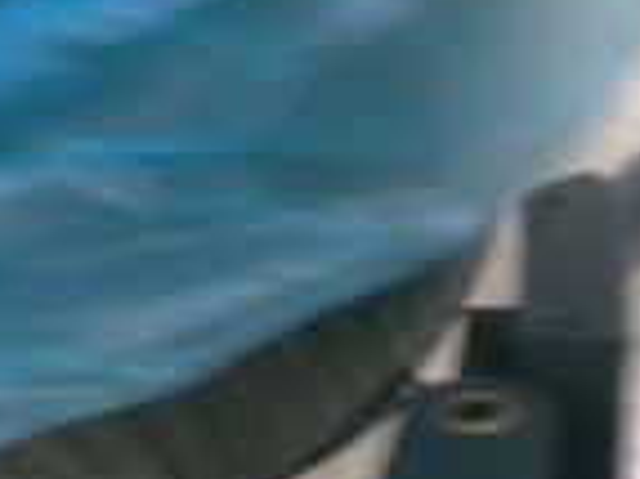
Q: Checking: how far is the point at [516, 355] from my camera right now?
[a] 11.3cm
[b] 7.8cm
A: b
Q: Given 10cm, is the point at [29, 445] nearer the camera than that?
[a] Yes
[b] No
A: b
Q: Depth comparison between the point at [109, 423] and the point at [328, 445]: which is farther?
[a] the point at [109, 423]
[b] the point at [328, 445]
A: b
Q: Compute the depth of the point at [548, 409] in camera coordinates.
[a] 2.2cm
[b] 3.9cm
[c] 12.4cm
[d] 7.0cm
A: d
Q: What's the distance from my viewpoint to the point at [413, 431]?
[a] 6.9cm
[b] 21.4cm
[c] 14.7cm
[d] 10.1cm
A: a
Q: How far would I have to move to get from the point at [328, 445] to the point at [516, 355] in a straight line?
[a] 2.2cm
[b] 12.6cm
[c] 3.9cm
[d] 7.0cm
A: b
